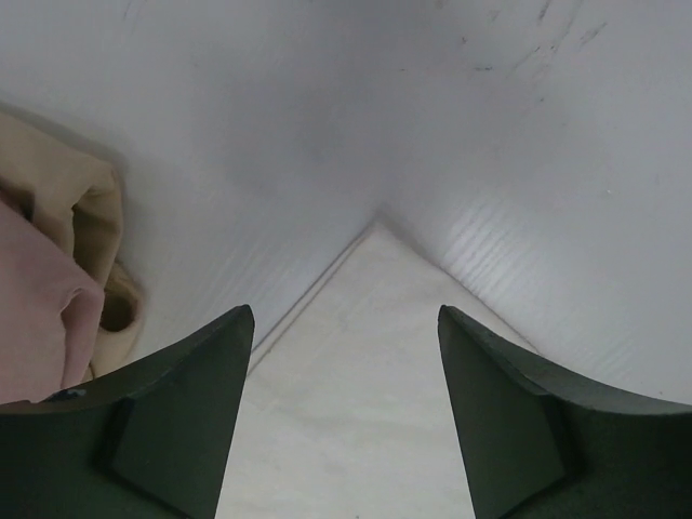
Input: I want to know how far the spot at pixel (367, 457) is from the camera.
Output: Roughly 24.1 cm
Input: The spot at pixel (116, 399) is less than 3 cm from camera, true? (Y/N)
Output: N
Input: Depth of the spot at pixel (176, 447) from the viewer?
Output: Roughly 8.6 cm
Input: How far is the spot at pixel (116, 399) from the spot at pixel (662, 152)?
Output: Roughly 20.8 cm
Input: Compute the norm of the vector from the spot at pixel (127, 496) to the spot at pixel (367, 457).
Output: Roughly 19.2 cm
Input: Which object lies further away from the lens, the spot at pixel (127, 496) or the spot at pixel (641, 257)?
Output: The spot at pixel (641, 257)
